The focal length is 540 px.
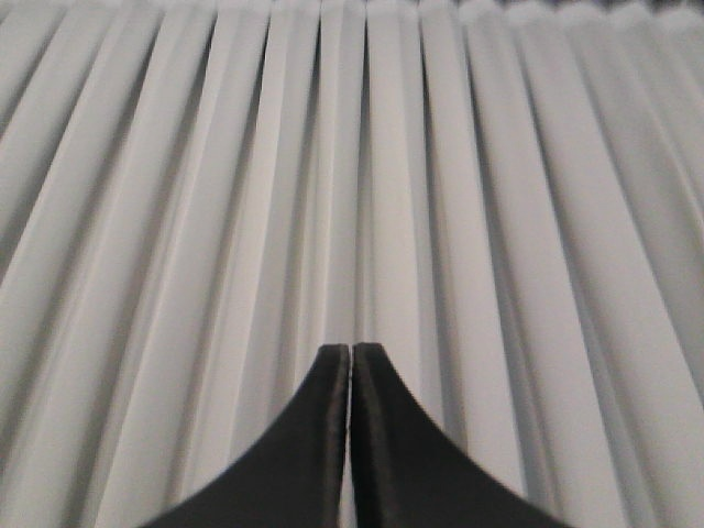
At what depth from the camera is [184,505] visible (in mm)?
60

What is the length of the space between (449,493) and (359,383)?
33 mm

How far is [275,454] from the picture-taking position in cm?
7.2

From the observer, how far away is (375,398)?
0.290ft

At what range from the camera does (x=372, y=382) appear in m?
0.094

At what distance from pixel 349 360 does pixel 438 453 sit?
0.034 meters

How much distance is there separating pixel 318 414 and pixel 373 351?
0.088ft

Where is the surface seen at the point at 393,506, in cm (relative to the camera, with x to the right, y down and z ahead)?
(0.5, 2.8, 6.0)

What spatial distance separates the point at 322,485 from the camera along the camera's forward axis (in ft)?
0.213

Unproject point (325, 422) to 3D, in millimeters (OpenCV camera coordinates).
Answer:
(-4, 26, 81)

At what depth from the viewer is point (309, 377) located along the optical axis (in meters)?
0.096

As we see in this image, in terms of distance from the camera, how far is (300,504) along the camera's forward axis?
0.060 meters

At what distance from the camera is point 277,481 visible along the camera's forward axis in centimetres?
6.6

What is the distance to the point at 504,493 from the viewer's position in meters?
0.064

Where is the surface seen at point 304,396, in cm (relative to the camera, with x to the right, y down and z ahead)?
(-0.7, 2.4, 8.9)
